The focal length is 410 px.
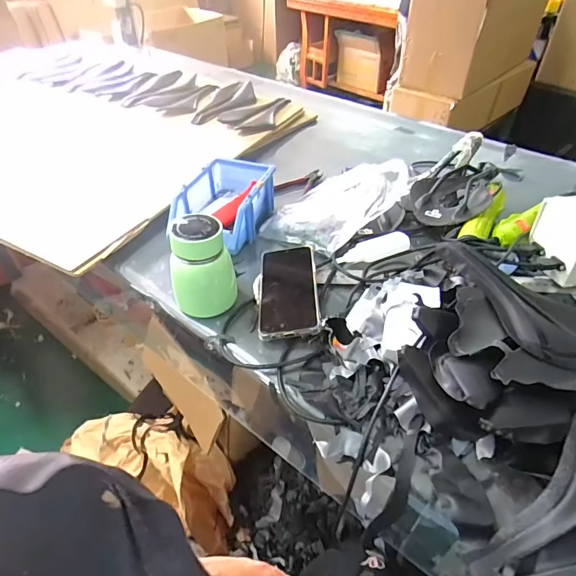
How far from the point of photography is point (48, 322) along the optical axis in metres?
1.525

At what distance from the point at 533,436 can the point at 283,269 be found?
13.61 inches

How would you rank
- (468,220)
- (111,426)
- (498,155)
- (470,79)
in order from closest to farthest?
(468,220) → (498,155) → (111,426) → (470,79)

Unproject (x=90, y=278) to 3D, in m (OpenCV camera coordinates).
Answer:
(-0.698, -0.034, 1.470)

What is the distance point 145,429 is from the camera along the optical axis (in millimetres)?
950

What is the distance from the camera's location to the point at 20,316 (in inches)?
67.67

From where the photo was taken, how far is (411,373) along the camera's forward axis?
17.20 inches

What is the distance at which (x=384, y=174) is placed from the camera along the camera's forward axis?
59.4 cm

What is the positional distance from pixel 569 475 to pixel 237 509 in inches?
30.42

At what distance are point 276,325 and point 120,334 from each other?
3.393 ft

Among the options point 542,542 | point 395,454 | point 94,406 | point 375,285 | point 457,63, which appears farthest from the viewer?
point 457,63

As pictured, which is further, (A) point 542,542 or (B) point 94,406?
(B) point 94,406

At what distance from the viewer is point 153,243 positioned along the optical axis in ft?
2.190

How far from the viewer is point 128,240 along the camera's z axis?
0.656 metres

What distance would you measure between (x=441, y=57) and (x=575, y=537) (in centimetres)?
185.1

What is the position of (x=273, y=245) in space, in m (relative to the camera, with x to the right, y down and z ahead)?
(-0.024, -0.071, 0.681)

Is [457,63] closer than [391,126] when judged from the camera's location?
No

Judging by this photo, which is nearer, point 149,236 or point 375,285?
point 375,285

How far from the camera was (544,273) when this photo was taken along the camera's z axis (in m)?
0.594

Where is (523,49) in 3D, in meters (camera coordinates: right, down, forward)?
(1.161, -1.179, 2.049)

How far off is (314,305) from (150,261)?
28.5 centimetres

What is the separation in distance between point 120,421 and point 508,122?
2588 mm

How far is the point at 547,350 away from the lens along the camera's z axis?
0.436 metres
